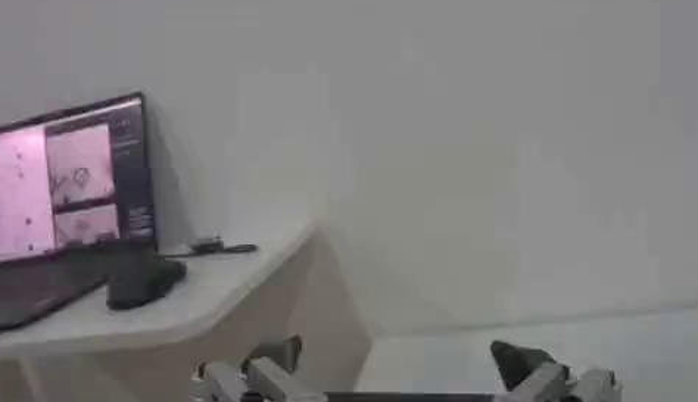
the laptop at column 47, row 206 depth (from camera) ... 0.814 m
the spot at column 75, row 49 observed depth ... 0.805 m
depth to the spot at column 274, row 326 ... 0.797 m
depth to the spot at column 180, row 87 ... 0.770 m
